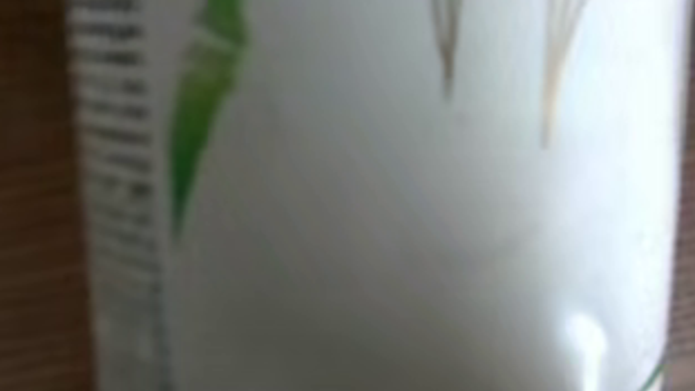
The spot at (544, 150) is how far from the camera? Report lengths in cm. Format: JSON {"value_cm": 6.7}
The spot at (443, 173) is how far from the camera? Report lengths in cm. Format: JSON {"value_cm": 6.4}
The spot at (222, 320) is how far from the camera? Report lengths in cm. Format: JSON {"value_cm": 6.3}
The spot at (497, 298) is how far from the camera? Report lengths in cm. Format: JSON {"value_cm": 6.6}
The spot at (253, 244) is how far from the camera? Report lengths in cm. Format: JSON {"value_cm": 6.2}
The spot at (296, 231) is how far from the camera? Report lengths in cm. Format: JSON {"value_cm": 6.2}
